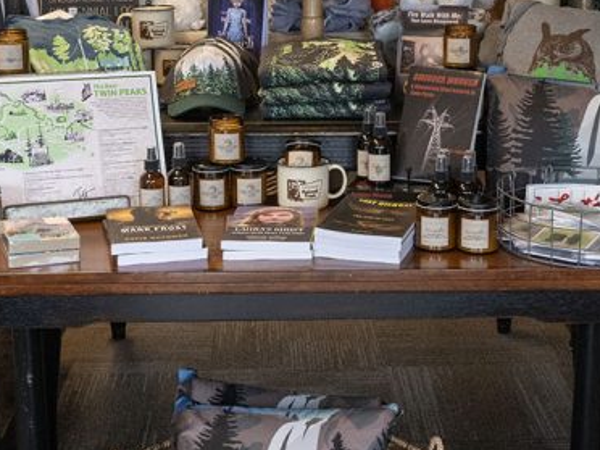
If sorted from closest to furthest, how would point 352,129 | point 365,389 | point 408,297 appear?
point 408,297 < point 352,129 < point 365,389

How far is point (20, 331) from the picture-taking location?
225 cm

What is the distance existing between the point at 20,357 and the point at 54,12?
2.58 feet

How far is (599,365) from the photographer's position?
251 cm

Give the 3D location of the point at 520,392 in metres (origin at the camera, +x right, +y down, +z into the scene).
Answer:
(0.62, 0.47, 3.37)

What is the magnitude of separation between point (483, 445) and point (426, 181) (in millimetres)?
973

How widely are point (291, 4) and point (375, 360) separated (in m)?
1.21

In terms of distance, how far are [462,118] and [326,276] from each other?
539mm

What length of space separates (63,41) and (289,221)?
717 mm

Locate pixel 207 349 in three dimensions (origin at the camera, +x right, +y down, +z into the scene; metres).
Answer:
(-0.28, 0.38, 3.74)

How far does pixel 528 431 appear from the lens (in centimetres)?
314

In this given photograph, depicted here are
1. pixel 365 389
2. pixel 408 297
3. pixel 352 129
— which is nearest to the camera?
pixel 408 297

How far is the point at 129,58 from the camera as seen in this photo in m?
2.52

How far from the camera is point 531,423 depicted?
10.5ft

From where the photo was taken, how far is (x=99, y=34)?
2516 mm

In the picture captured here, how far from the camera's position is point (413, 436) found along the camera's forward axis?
3.11 metres

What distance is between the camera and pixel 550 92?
7.39 feet

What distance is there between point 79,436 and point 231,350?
69 cm

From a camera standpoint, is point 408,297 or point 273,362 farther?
point 273,362

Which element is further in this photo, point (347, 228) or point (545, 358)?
point (545, 358)

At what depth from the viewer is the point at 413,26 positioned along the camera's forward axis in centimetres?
257

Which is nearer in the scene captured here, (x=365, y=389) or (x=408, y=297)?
(x=408, y=297)

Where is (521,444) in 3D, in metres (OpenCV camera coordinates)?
(0.56, 0.55, 3.07)
